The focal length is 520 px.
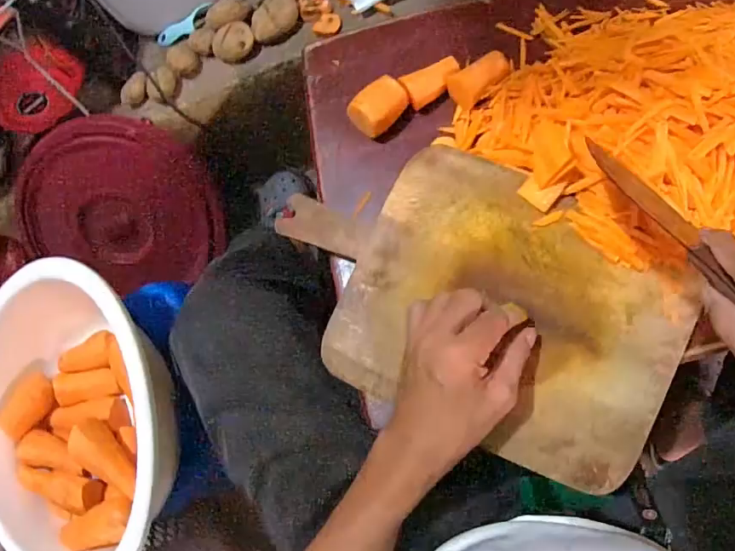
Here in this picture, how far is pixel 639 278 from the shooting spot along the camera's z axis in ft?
1.331

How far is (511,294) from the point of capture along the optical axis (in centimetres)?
43.5

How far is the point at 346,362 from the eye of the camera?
1.494ft

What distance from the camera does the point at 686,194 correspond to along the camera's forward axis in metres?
0.371

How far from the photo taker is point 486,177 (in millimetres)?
458

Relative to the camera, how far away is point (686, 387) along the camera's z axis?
425 millimetres

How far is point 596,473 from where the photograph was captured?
382 mm

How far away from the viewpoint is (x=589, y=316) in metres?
0.416

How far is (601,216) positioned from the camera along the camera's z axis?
16.20 inches
